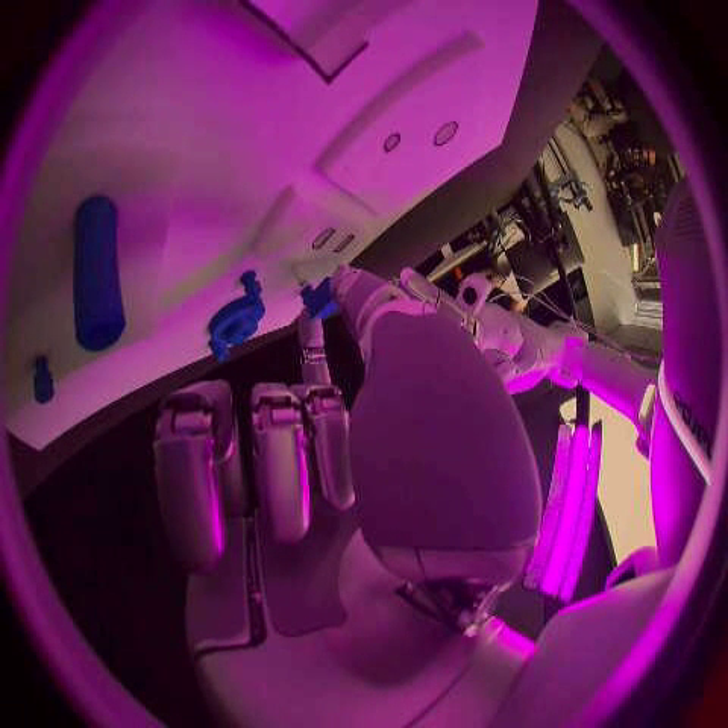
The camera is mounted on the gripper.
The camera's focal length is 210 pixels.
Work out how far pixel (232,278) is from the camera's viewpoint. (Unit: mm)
Seen from the camera, pixel (232,278) lies at a depth of 138 mm.

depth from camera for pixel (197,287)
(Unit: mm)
The z-distance from the camera to pixel (197,287) is 116 mm.

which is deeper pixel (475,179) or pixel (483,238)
Out of pixel (475,179) and pixel (483,238), the one further from the camera is pixel (483,238).

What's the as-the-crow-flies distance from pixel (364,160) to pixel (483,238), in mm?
Pixel (364,160) and pixel (483,238) are 1527 mm apart.

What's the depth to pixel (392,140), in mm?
The photo places pixel (392,140) at a depth of 95 mm.

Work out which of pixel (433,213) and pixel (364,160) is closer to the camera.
In the depth comparison of pixel (433,213) and pixel (364,160), the closer one is pixel (364,160).

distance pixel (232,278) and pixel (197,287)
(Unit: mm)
The real-world distance between pixel (232,278) and pixel (197,287) is approximately 29 mm.

